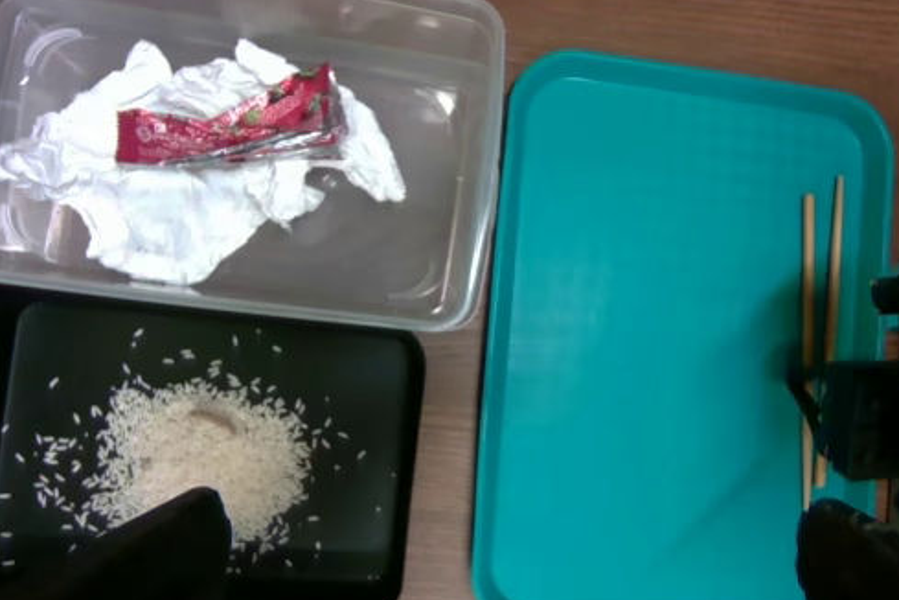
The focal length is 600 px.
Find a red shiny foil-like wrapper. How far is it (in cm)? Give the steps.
Position in the image: (287, 122)
Opposite edges: (116, 158), (338, 107)
Apparent size = sqrt((338 - 116)^2 + (158 - 107)^2) = 228 px
Physical size: about 13.1 cm
Distance = focal length * physical size / apparent size = 600 * 13.1 / 228 = 34.5 cm
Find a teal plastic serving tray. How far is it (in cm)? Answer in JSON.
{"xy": [638, 512], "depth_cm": 43.6}
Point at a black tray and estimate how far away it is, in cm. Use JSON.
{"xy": [34, 337], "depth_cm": 37.7}
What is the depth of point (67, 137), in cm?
35.7
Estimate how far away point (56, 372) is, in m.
0.378
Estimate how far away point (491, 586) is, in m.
0.414
